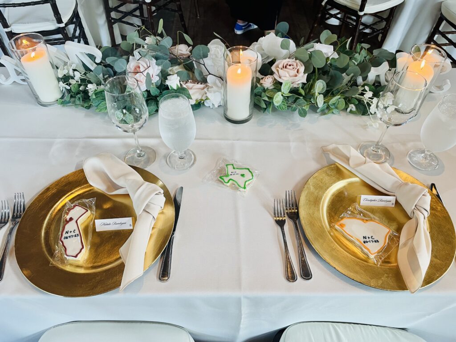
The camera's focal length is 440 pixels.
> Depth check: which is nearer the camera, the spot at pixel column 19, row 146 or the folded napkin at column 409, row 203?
the folded napkin at column 409, row 203
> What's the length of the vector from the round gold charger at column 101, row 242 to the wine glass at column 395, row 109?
about 68.4 centimetres
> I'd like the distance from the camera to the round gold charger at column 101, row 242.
about 84.6 centimetres
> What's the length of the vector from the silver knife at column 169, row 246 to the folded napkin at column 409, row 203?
about 48.1 centimetres
